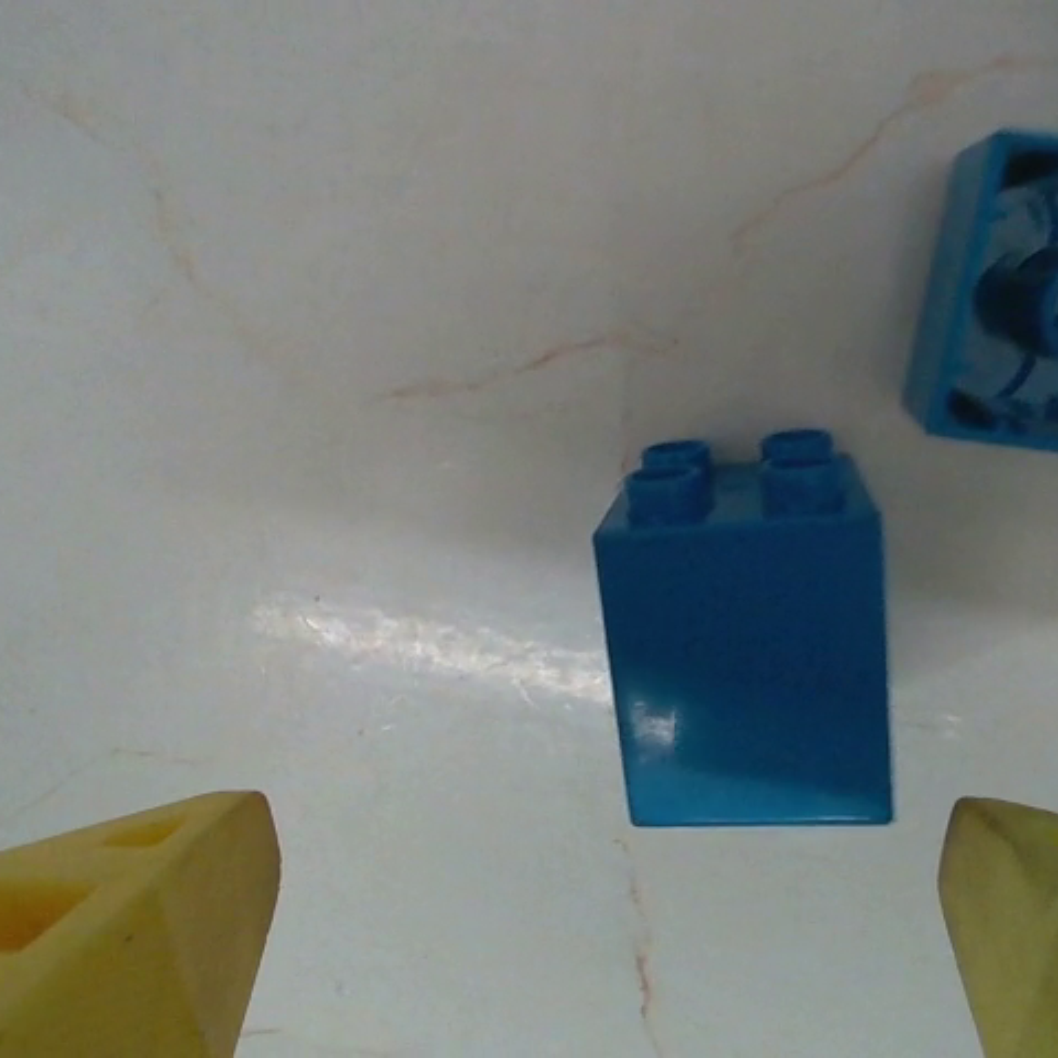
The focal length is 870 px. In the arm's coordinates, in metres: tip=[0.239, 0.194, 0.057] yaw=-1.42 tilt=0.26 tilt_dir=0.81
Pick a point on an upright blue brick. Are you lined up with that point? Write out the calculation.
Upright blue brick: at (743, 657)
Going straight down, the gripper lands at: (627, 782)
Error right in the image ~ 0.013 m
Error up in the image ~ 0.017 m
Image right, in the arm's axes = (cos(yaw), sin(yaw)) = (cos(-1.42), sin(-1.42)) = (0.150, -0.989)
Image up, in the arm's axes = (-sin(yaw), cos(yaw)) = (0.989, 0.150)
Move = error right * image right + error up * image up = 0.013 * (0.150, -0.989) + 0.017 * (0.989, 0.150) = (0.019, -0.010) m
New position = tip + move = (0.239, 0.194) + (0.019, -0.010) = (0.258, 0.184) m
Length of the move = sqrt(0.019**2 + (-0.010)**2) = 0.021 m
Lined up (within 0.02 m)? 0.021 >= 0.02, so no
